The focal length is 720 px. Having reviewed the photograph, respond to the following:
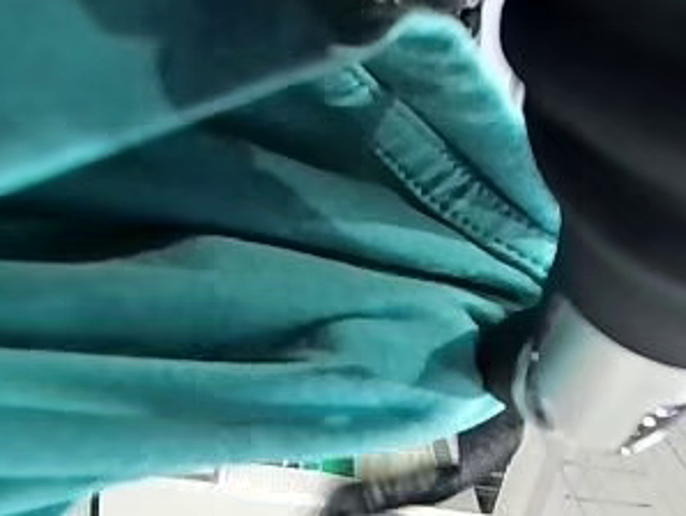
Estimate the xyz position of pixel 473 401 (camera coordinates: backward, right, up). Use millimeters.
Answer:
(-125, 23, -25)

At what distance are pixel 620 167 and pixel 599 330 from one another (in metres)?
0.031

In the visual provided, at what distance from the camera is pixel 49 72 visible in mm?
105

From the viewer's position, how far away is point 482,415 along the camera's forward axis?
127mm

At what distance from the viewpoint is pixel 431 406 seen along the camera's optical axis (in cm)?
12.2

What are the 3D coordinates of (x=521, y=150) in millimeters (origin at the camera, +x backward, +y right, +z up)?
(-127, 32, 19)

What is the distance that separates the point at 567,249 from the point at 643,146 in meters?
0.028

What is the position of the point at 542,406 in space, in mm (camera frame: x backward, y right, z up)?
(-120, 34, -25)

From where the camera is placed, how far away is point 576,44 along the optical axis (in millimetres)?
75

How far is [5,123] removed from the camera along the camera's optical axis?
105mm

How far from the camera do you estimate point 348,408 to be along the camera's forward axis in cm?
11.5

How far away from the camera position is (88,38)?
4.15 inches

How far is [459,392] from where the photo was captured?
12.4cm

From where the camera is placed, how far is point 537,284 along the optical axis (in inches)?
5.32
